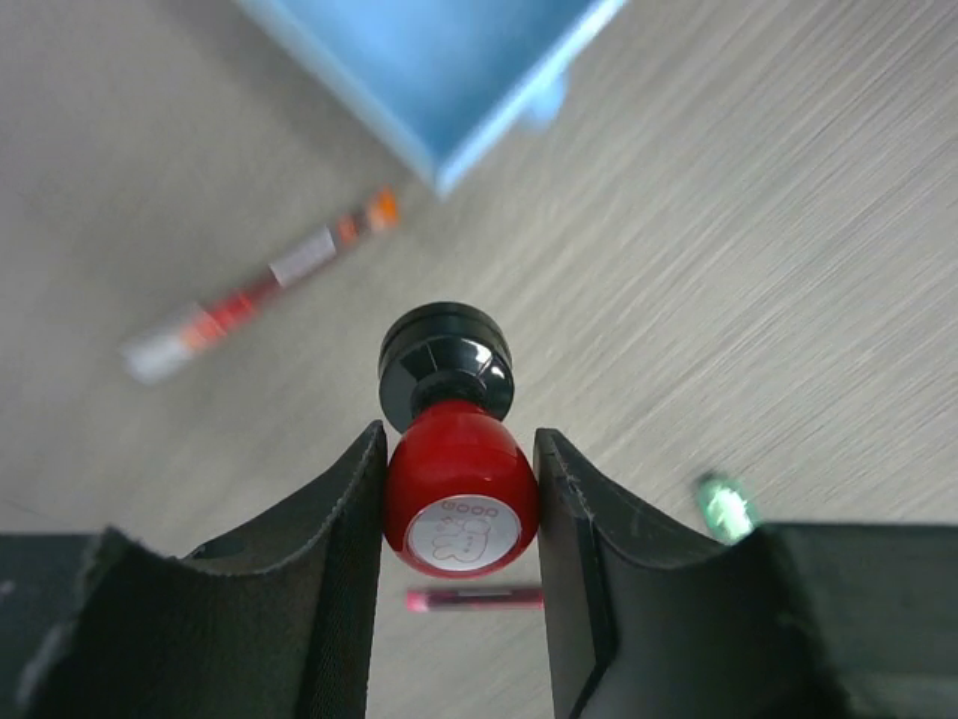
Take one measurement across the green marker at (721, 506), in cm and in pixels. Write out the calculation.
True size ≈ 2.3 cm
Endpoints: (703, 516), (744, 496)
Size in the image = √((744 − 703)² + (516 − 496)²) = 46 px
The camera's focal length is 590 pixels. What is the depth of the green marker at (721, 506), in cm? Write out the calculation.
Distance = focal length × true size / size in the image = 590 × 2.3 / 46 = 29.5 cm
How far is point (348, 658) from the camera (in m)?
0.09
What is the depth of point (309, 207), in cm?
24.5
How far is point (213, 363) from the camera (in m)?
0.27
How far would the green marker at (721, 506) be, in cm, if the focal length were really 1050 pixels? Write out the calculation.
Distance = focal length × true size / size in the image = 1050 × 2.3 / 46 = 52.5 cm
